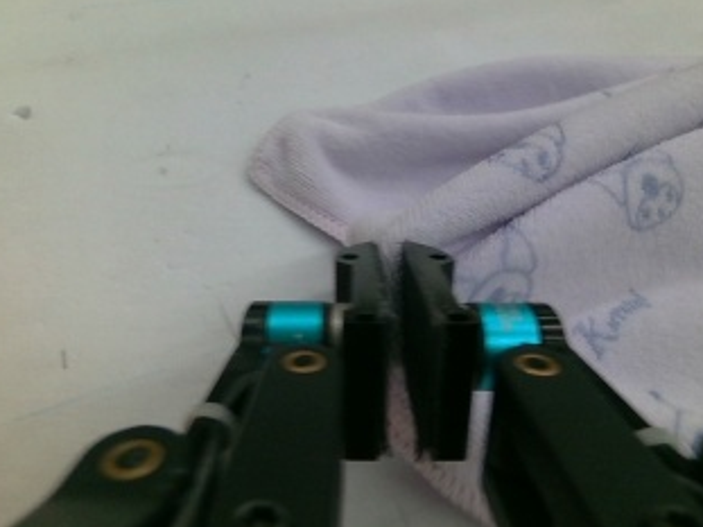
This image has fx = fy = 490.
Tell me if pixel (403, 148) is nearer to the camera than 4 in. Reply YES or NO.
NO.
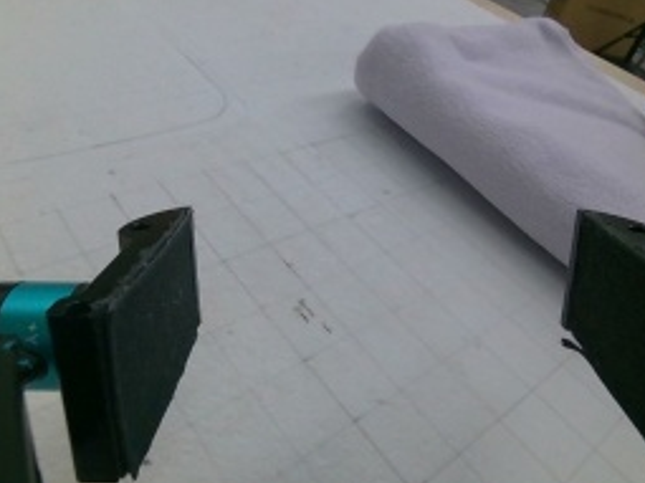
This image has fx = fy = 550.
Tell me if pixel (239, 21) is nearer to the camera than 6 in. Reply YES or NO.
NO.
